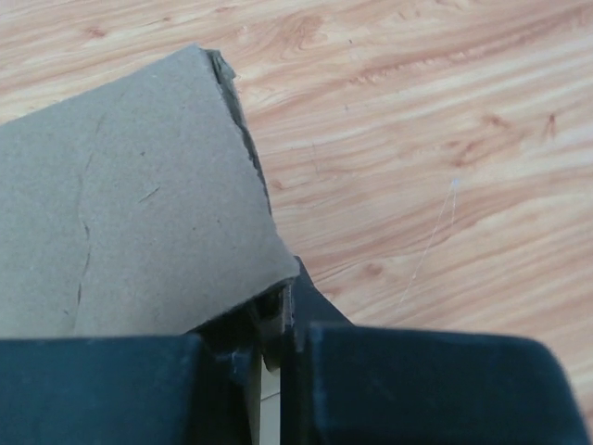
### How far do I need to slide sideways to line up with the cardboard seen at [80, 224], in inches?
left 1.6

